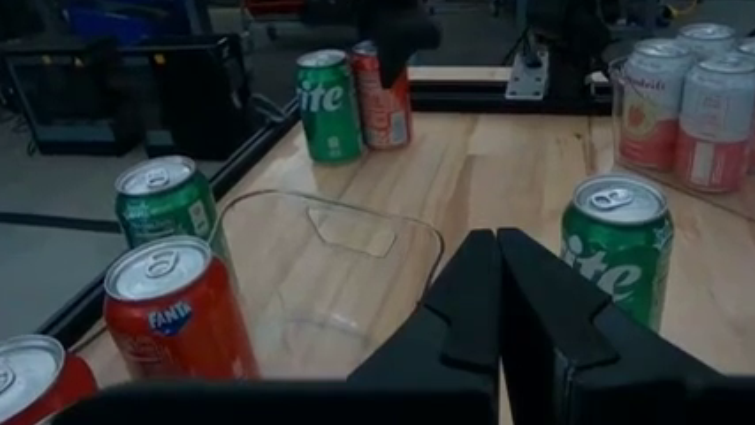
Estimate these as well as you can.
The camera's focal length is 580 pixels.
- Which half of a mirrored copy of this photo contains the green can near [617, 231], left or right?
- left
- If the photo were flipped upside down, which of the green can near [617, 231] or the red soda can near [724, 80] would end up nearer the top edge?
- the green can
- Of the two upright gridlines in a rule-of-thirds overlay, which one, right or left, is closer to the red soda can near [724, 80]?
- right
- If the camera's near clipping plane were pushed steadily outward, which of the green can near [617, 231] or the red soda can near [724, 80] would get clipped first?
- the green can
